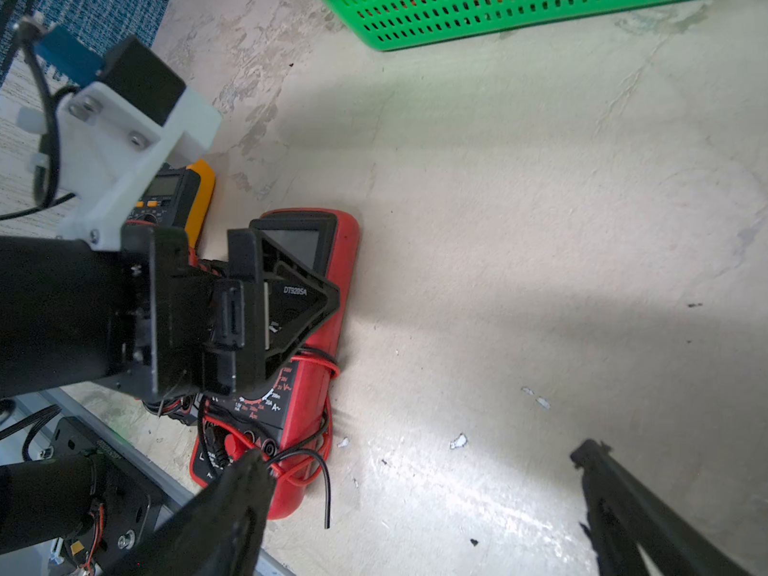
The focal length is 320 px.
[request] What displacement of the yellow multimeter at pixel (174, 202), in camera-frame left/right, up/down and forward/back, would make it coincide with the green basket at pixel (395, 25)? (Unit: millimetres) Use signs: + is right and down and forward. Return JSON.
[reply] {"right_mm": 217, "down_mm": -109, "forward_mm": -65}
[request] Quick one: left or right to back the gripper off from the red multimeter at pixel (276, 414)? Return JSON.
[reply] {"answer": "right"}
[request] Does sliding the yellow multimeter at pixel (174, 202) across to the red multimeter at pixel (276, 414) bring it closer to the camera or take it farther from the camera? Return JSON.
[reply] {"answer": "closer"}
